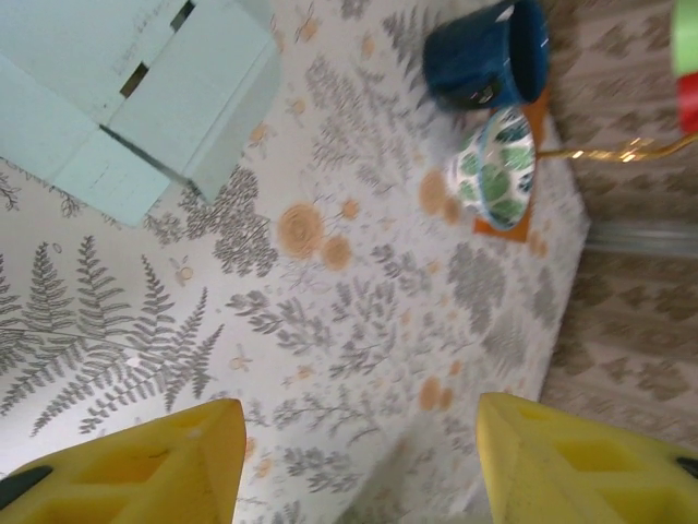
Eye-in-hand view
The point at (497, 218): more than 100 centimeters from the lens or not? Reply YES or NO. NO
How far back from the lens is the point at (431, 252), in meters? 0.444
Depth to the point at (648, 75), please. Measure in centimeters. 52.9
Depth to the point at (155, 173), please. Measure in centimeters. 22.7
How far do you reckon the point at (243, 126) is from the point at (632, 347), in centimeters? 76.4
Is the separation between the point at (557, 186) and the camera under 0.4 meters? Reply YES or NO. NO
